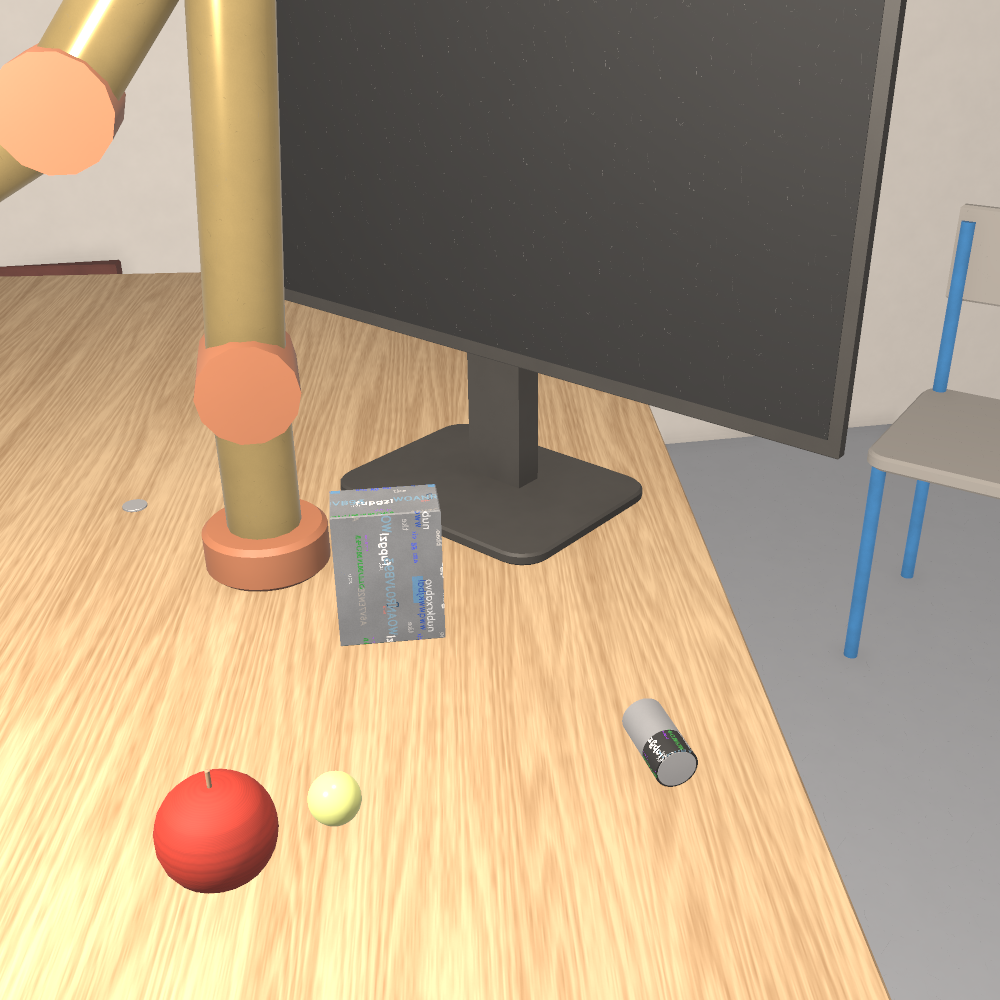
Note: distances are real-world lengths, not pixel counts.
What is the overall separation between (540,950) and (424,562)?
280 mm

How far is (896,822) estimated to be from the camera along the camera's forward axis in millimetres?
1961

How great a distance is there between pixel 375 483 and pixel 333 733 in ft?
1.051

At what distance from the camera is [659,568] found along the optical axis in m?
0.871

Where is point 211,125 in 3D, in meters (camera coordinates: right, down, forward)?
(-0.178, -0.231, 0.716)

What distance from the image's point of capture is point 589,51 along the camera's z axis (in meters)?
0.763

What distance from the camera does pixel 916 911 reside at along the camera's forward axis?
5.868ft

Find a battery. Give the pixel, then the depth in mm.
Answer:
(659, 742), 653 mm

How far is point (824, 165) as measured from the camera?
0.687m

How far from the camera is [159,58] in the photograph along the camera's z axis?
2642mm

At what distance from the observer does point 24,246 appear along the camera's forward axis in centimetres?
277.1

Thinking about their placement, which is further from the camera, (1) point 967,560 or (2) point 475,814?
(1) point 967,560

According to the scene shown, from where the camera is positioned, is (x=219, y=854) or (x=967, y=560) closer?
(x=219, y=854)

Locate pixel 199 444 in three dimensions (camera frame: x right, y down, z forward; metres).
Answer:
(-0.281, -0.052, 1.081)

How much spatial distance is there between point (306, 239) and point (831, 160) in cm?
49.7

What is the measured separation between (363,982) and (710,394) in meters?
0.446

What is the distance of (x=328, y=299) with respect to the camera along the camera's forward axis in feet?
3.373

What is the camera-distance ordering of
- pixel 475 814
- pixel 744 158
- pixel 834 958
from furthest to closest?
pixel 744 158 > pixel 475 814 > pixel 834 958

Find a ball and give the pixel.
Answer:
[334,798]
